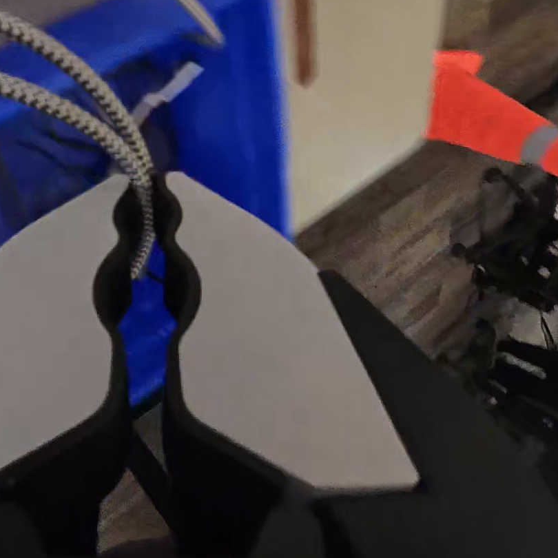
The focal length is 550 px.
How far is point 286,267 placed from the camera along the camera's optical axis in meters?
0.100

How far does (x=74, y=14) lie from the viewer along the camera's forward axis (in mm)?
278

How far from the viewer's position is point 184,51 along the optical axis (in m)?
0.310

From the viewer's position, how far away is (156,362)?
358 mm

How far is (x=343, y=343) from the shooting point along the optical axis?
0.087m

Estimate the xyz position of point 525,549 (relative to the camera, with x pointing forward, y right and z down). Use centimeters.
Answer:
(6.8, 2.4, 2.7)

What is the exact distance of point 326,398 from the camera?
0.078m

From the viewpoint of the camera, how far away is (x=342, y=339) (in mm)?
88

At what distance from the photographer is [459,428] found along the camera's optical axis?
7.9cm

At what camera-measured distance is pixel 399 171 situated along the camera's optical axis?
2146 millimetres
